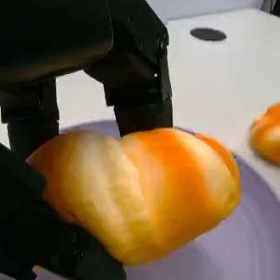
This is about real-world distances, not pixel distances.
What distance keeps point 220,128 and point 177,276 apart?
0.571 feet

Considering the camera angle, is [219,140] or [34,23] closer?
[34,23]

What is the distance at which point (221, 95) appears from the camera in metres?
0.391

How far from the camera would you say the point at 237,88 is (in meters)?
0.404

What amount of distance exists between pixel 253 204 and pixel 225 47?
31.6 cm

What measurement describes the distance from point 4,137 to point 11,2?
262 millimetres

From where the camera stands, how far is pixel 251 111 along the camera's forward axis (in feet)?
1.211

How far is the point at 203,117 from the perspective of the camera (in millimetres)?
353

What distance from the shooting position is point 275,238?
0.219m

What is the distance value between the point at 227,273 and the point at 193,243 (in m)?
0.028

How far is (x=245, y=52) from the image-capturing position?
0.489 metres

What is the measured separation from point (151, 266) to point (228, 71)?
0.301m

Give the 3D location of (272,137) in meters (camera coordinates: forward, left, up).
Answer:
(0.287, -0.110, 0.002)

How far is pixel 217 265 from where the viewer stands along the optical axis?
21.4cm

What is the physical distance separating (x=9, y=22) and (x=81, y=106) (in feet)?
0.976

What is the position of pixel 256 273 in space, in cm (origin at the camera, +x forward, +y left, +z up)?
(20.8, -7.1, -8.2)

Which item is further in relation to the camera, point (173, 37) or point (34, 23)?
point (173, 37)

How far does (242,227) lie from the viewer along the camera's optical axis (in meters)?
0.235

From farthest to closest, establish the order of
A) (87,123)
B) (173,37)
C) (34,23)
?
(173,37) → (87,123) → (34,23)

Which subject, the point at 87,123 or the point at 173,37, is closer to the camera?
the point at 87,123

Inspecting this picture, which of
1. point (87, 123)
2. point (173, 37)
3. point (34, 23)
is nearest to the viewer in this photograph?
point (34, 23)

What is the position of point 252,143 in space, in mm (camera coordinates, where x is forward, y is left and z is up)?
(321, -105, -3)

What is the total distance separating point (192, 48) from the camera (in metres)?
0.486
